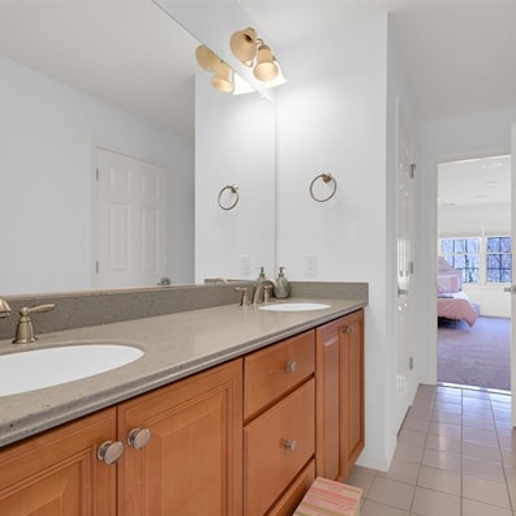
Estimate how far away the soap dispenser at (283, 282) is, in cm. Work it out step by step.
Edge pixels: (282, 266), (282, 299)
True size ≈ 19.0 cm
Size in the image = 299 - 266 = 33 px
Focal length ≈ 370 px
Depth = focal length × true size / size in the image = 370 × 19.0 / 33 = 213.0 cm
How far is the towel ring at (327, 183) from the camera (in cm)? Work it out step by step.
Edge pixels: (323, 172), (323, 203)
True size ≈ 17.3 cm
Size in the image = 203 - 172 = 31 px
Depth = focal length × true size / size in the image = 370 × 17.3 / 31 = 206.5 cm
